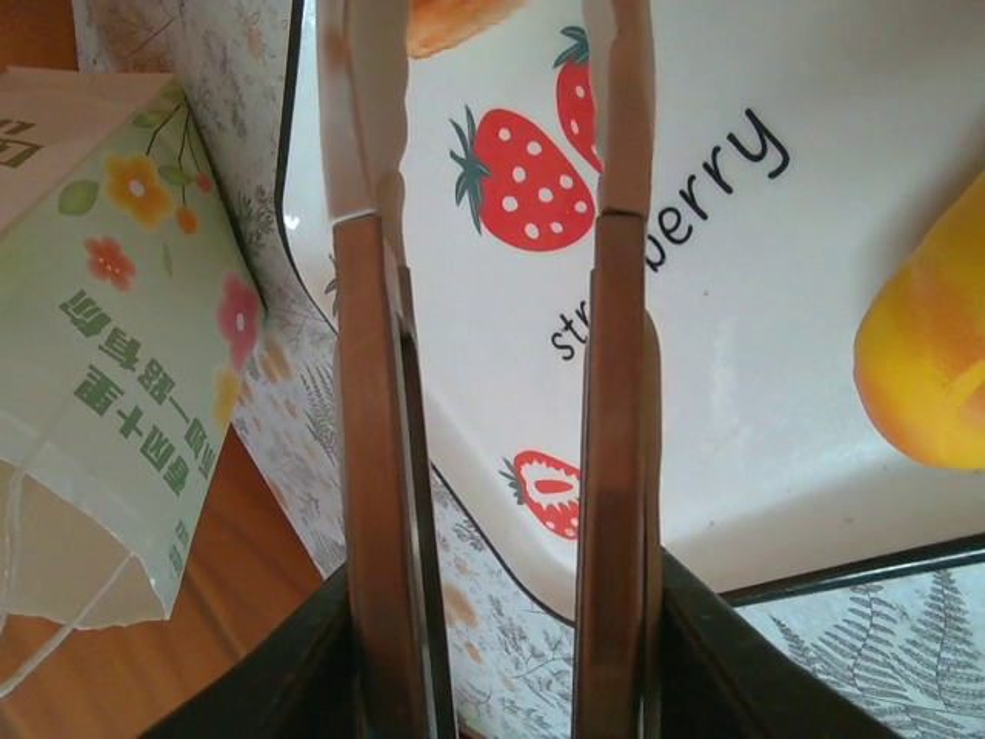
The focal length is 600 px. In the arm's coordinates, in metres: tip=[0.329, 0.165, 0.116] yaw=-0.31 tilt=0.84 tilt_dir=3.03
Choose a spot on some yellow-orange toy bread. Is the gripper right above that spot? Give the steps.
Yellow-orange toy bread: at (924, 364)
Going straight down, the gripper lands at: (799, 339)
Error right in the image ≈ 0.031 m
Error up in the image ≈ 0.021 m (measured parallel to the ground, though from here the point appears below the landing spot)
Image right, in the arm's axes = (cos(yaw), sin(yaw)) = (cos(-0.31), sin(-0.31)) = (0.952, -0.305)
Image up, in the arm's axes = (-sin(yaw), cos(yaw)) = (0.305, 0.952)
Move = error right × image right + error up × image up = 0.031 × (0.952, -0.305) + 0.021 × (0.305, 0.952) = (0.036, 0.011) m
Target = tip + move = (0.329, 0.165) + (0.036, 0.011) = (0.365, 0.176) m
Length of the move = √(0.036² + 0.011²) = 0.038 m
Lined up (within 0.02 m)? 0.038 ≥ 0.02, so no
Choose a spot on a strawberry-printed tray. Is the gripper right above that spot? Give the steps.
Strawberry-printed tray: at (801, 233)
Going straight down, the gripper lands at: (799, 339)
Error right in the image ≈ -0.007 m
Error up in the image ≈ 0.027 m
Image right, in the arm's axes = (cos(yaw), sin(yaw)) = (cos(-0.31), sin(-0.31)) = (0.952, -0.305)
Image up, in the arm's axes = (-sin(yaw), cos(yaw)) = (0.305, 0.952)
Move = error right × image right + error up × image up = -0.007 × (0.952, -0.305) + 0.027 × (0.305, 0.952) = (0.002, 0.028) m
Target = tip + move = (0.329, 0.165) + (0.002, 0.028) = (0.331, 0.193) m
Length of the move = √(0.002² + 0.028²) = 0.028 m
Lined up (within 0.02 m)? 0.028 ≥ 0.02, so no
